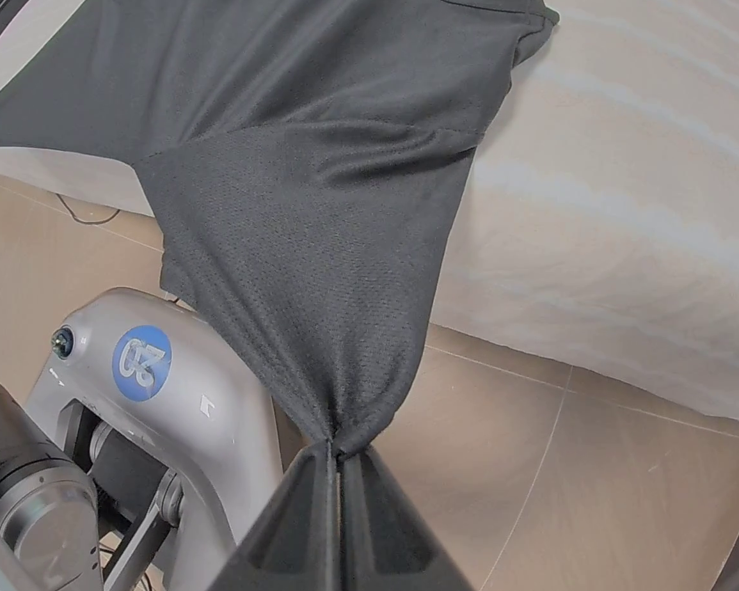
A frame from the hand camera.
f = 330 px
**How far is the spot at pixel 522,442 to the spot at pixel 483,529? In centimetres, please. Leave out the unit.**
16.2

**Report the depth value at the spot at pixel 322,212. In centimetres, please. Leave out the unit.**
15.6

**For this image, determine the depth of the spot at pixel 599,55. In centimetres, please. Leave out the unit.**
16.3

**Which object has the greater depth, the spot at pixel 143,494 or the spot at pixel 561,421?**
spot at pixel 561,421

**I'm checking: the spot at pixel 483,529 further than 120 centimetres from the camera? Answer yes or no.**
No

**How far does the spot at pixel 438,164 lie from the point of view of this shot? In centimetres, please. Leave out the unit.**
16.5

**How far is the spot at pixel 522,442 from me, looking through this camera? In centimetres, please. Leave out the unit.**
51.3

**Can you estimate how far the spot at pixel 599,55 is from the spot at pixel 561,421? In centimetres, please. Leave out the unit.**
53.1

